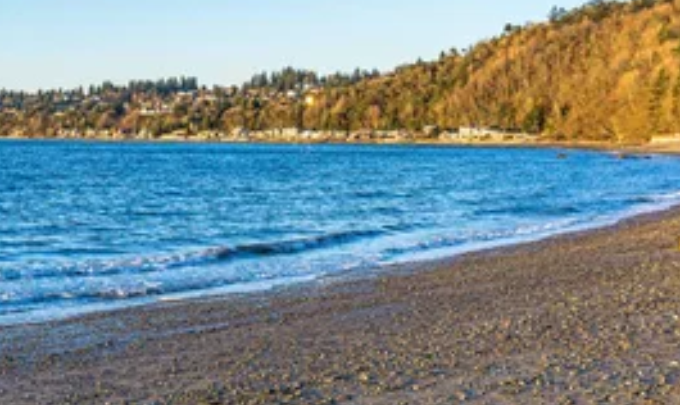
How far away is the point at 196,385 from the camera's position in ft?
37.4

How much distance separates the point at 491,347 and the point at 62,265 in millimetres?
16256

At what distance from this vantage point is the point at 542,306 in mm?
17027

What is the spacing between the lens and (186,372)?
12219mm

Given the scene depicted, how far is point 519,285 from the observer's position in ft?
66.4

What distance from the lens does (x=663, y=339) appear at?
13.4m

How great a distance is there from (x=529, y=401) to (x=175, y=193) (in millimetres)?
54179

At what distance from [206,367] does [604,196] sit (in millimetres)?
48249

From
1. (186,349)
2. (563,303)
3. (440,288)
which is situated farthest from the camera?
(440,288)

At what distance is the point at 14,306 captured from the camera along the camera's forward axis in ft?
64.3

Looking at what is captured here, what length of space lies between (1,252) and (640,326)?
21274 millimetres

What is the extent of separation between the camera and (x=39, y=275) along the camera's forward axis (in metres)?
24.3

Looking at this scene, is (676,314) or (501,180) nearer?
(676,314)

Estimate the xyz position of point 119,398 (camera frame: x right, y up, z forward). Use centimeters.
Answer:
(-252, -224, 1080)

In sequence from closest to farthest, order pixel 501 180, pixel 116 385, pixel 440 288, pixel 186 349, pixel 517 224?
pixel 116 385, pixel 186 349, pixel 440 288, pixel 517 224, pixel 501 180

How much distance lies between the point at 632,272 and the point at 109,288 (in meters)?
11.5

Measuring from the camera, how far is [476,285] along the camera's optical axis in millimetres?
20656

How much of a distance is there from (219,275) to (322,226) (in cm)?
1592

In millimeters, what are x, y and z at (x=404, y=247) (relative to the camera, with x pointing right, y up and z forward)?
(2059, -1498, 32316)

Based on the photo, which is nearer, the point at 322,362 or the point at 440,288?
the point at 322,362

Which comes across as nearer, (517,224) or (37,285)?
(37,285)

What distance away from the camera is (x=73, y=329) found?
16.3m

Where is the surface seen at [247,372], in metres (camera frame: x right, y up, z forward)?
(-1.17, -2.15, 12.11)
